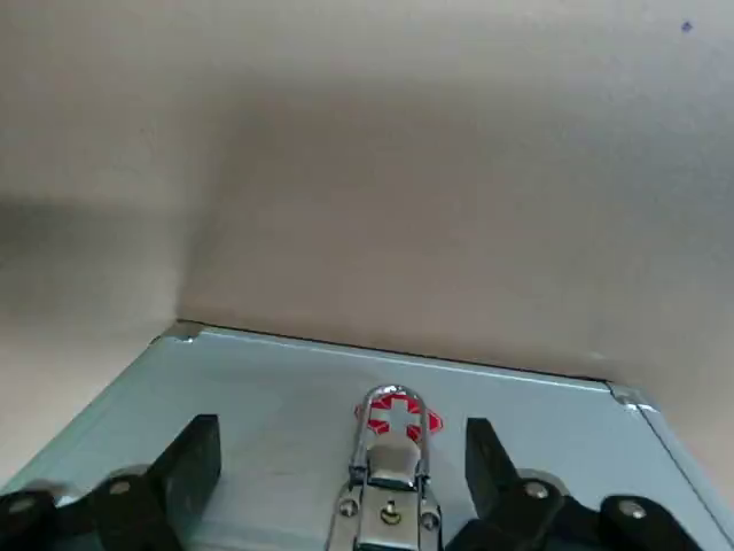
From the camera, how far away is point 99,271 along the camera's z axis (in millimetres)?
232

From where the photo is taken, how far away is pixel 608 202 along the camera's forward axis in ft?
0.63

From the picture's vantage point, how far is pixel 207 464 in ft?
0.43

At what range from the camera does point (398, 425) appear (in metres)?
0.17

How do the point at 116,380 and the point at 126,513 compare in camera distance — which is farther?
the point at 116,380

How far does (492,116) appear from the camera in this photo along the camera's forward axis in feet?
0.60

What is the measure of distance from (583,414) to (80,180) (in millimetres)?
257

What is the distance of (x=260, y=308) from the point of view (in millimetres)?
231

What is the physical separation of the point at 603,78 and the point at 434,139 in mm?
69

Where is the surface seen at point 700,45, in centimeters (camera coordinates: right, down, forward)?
(12.3, -8.8, 16.5)

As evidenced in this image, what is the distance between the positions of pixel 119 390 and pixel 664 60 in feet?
0.82

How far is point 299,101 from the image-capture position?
187 millimetres

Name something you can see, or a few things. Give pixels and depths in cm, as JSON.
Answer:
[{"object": "red-cross latch", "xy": [391, 432], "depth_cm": 16.4}]

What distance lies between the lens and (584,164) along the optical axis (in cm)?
18.6

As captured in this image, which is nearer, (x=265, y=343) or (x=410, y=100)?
(x=410, y=100)

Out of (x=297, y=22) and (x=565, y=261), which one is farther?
(x=565, y=261)

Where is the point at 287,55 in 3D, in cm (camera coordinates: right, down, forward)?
(-3.3, -9.2, 18.0)

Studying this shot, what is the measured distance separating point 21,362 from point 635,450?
32.7cm
